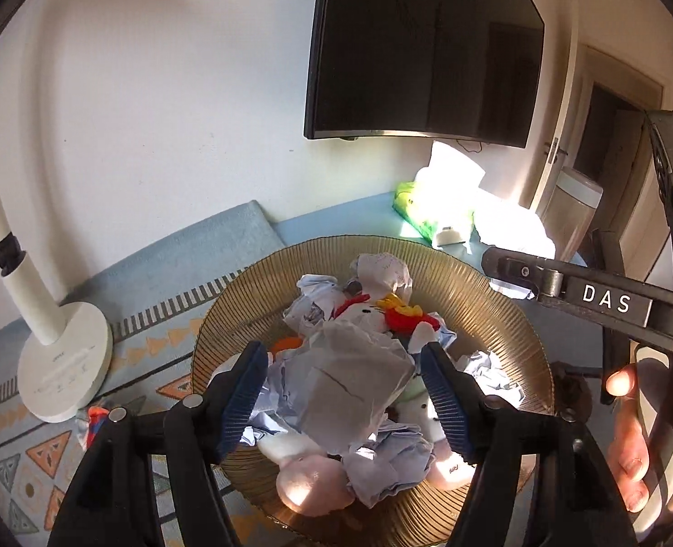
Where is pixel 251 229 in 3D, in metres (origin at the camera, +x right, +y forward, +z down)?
(-0.119, 0.375, -0.061)

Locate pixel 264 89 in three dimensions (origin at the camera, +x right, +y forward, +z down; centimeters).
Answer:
(-9.4, 29.6, -23.7)

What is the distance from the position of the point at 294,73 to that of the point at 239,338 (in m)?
0.336

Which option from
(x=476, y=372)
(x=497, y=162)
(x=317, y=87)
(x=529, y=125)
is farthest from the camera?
(x=497, y=162)

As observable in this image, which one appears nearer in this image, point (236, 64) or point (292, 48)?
point (236, 64)

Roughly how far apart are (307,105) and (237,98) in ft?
0.335

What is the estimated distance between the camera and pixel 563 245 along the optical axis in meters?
0.289

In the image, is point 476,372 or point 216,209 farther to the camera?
point 216,209

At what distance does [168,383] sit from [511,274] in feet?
0.911

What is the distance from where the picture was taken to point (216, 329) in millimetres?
188

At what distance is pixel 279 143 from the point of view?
36.1 cm

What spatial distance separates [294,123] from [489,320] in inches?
13.88

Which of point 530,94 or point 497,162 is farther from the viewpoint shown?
point 497,162

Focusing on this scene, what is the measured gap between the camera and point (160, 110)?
0.227 meters

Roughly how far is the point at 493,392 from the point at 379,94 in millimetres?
338

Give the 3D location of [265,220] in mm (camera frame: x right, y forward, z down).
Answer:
(-102, 386, -76)

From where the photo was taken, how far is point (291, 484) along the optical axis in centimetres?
11.3

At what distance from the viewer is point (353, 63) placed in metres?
0.244

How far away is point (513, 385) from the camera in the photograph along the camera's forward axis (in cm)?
16.6

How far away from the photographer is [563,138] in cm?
107.2

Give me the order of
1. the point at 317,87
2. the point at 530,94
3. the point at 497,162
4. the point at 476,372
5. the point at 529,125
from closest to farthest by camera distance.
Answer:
the point at 476,372
the point at 317,87
the point at 530,94
the point at 529,125
the point at 497,162

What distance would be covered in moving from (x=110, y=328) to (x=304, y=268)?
23.8 cm

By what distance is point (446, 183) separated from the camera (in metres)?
0.444
